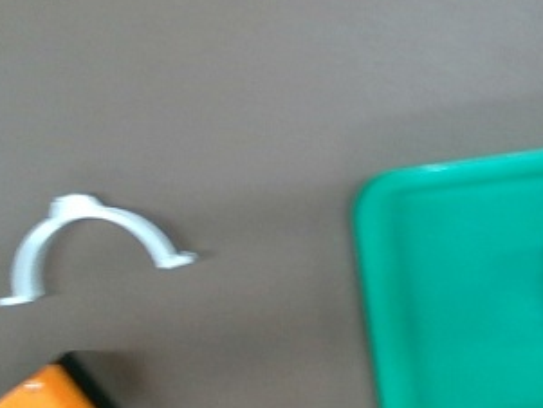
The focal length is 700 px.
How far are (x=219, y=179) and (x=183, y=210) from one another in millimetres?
38

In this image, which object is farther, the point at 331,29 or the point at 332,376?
the point at 332,376

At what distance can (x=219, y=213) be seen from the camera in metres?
0.57

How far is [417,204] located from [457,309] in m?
0.09

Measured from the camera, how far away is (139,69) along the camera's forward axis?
56.6cm

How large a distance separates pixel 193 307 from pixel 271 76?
0.644ft

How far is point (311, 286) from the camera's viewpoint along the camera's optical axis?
569mm

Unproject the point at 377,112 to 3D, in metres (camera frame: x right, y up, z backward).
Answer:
(0.083, 0.071, -0.543)

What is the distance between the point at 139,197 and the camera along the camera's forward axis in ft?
1.90

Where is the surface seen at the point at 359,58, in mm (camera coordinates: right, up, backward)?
(69, 111, -539)

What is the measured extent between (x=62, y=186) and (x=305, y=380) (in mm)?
248

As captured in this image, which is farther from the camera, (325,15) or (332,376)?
(332,376)

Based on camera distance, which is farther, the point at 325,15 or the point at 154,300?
the point at 154,300

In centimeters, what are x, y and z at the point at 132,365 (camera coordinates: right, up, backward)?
(-11.3, -13.4, -60.0)

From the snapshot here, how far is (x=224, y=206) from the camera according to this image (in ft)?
1.87

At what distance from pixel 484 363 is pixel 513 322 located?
0.04 m

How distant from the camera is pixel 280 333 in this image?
57.8cm

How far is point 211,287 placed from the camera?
0.58m

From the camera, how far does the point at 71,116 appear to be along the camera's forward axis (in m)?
0.58

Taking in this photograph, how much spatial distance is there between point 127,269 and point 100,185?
0.07 m

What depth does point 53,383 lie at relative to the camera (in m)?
0.55
